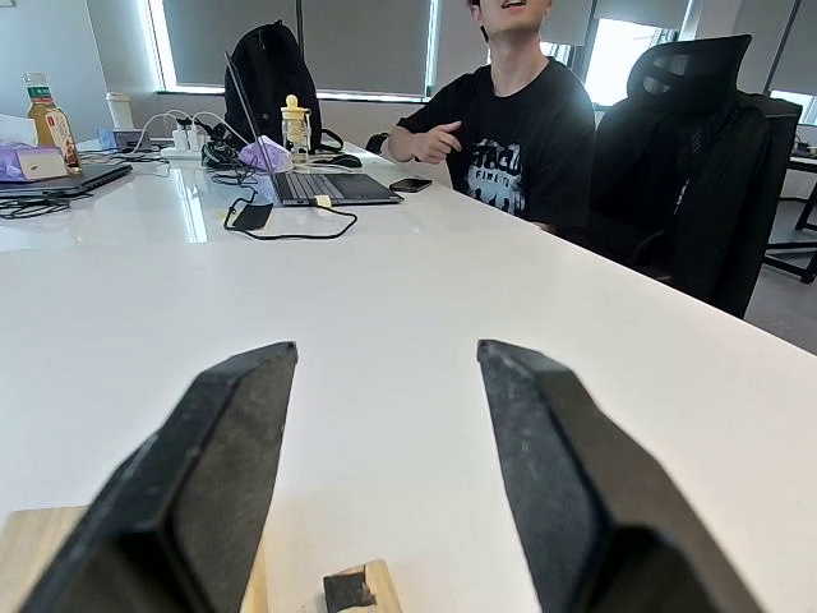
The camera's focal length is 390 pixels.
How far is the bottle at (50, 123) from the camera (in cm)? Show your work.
Real size ≈ 6.0 cm
Edges: (37, 129), (67, 117)
Size in pixels = √((67 - 37)² + (129 - 117)²) = 32 px
Distance from the camera = focal length · real size / size in pixels = 390 · 6.0 / 32 = 73.1 cm
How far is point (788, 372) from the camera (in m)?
0.27
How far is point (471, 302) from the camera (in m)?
0.35
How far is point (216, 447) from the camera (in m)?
0.06
